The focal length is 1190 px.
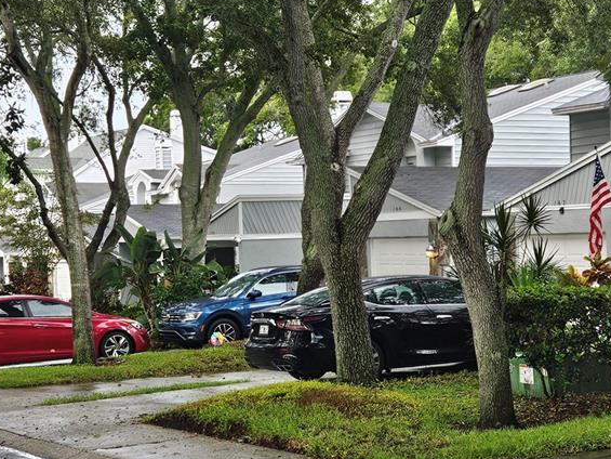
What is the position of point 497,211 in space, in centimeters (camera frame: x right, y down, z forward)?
(225, -21, 1383)

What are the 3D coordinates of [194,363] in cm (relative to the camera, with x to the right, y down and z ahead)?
(-191, 229, 2058)

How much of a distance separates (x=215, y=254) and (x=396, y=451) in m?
29.5

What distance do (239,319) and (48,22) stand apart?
7216mm

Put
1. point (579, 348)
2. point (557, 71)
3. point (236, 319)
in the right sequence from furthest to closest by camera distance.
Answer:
point (557, 71) > point (236, 319) > point (579, 348)

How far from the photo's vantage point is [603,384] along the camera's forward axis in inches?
522

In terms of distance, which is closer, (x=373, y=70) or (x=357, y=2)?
(x=373, y=70)

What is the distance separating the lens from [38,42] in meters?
24.8

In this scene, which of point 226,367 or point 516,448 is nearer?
point 516,448

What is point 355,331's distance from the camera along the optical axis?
14.6m

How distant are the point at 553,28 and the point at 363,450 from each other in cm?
1606

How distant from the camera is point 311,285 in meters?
21.3

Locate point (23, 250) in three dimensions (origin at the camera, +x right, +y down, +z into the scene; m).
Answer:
(-8.92, 0.68, 38.54)

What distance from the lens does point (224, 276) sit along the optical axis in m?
29.7

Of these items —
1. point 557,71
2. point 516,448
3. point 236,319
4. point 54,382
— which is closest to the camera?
point 516,448

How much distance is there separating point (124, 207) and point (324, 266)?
15.8 meters

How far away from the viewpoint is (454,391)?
47.7 ft

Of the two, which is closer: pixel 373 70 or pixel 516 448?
pixel 516 448

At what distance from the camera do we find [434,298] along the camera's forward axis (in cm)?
1748

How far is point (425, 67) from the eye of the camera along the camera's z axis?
583 inches

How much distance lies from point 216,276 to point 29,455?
1698 centimetres

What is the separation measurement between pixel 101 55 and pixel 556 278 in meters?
16.6

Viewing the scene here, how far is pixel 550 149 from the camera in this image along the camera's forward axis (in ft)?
117
